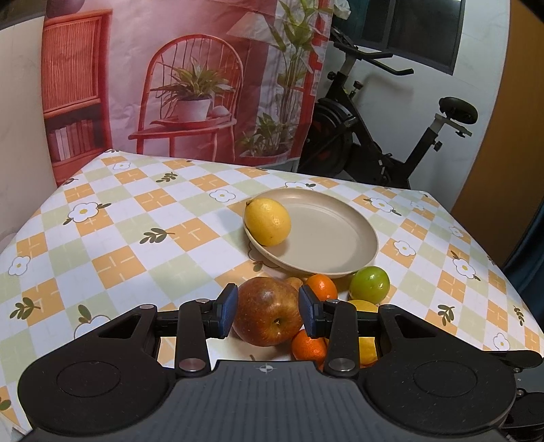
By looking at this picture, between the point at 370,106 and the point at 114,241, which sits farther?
the point at 370,106

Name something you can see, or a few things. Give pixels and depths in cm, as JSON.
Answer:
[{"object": "exercise bike", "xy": [373, 142], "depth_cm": 107.1}, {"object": "beige plate", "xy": [333, 238], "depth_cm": 36.7}, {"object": "russet apple", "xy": [267, 316], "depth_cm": 19.2}]

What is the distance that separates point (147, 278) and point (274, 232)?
0.16 meters

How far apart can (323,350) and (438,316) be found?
0.19m

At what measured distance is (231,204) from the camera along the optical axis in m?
0.41

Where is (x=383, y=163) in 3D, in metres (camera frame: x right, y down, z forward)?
(0.530, -0.302, 1.038)

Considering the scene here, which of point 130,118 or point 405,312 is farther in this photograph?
point 130,118

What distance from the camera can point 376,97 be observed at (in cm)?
130.8

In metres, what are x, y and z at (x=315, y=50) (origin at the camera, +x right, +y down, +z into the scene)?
(0.244, -0.899, 1.021)

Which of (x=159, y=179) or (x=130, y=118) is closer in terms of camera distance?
(x=159, y=179)

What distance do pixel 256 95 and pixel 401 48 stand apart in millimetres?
1089

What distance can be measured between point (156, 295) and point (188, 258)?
0.07 metres

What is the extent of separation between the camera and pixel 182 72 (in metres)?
0.70

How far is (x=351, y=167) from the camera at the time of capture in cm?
136.9

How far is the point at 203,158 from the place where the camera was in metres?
0.98

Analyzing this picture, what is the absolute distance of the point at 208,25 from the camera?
0.64 m

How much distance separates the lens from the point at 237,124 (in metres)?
1.01

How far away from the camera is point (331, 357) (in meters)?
0.06
